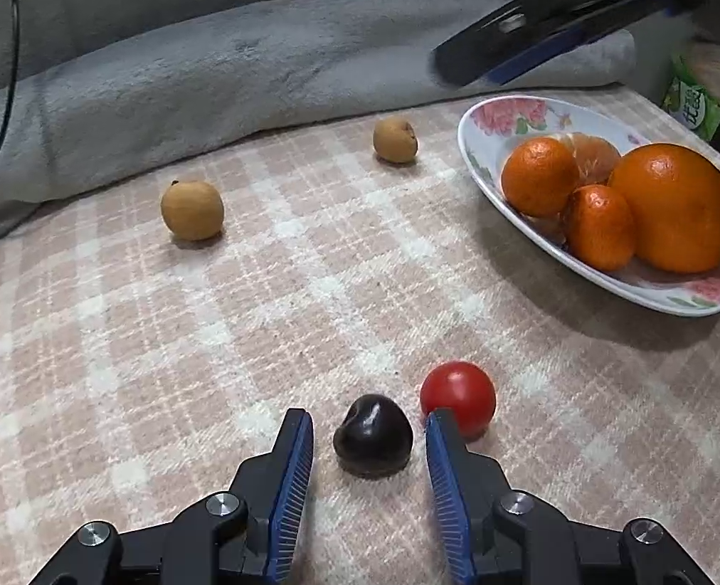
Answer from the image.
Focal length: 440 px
Find the real distance, not the image one, between the red cherry tomato seen at (458, 398) and the grey blanket seen at (237, 48).
(A) 69.0 inches (B) 34.2 inches (C) 16.9 inches (D) 8.4 inches
D
how much deeper in the frame is the flowered plate seen at (691, 291) than the red cherry tomato seen at (458, 398)
(A) 2.9 inches (B) 12.7 inches (C) 1.4 inches (D) 6.1 inches
C
Where along the depth axis is the surface at (644, 196), counting from the camera?
(A) 6.7 inches (B) 14.4 inches (C) 3.1 inches
A
